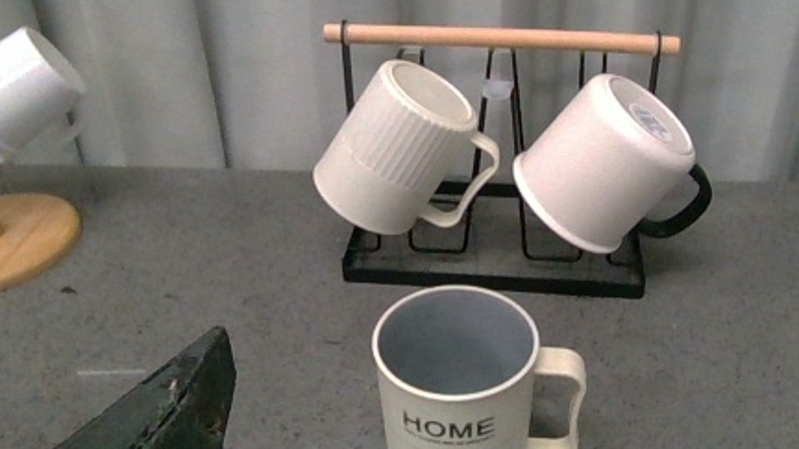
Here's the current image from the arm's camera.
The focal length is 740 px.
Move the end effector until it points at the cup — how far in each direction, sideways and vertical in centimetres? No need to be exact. 1 centimeter left; 19 centimeters down
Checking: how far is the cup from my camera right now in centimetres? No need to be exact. approximately 34 centimeters
